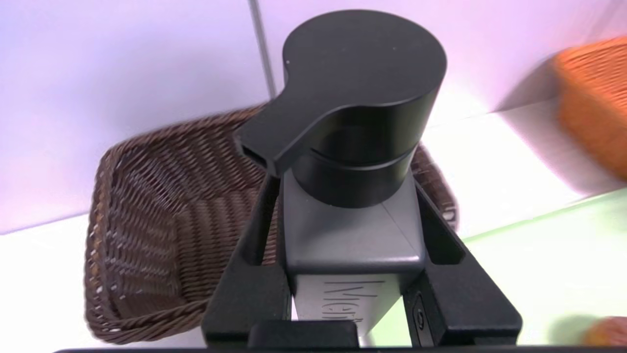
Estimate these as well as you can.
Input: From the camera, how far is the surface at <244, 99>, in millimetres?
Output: About 339 mm
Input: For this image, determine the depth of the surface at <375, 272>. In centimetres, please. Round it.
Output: About 11 cm
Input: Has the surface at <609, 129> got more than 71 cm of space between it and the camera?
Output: No
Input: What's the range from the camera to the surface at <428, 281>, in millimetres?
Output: About 107 mm
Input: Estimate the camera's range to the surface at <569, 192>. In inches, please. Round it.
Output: About 14 in
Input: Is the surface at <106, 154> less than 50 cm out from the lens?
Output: Yes
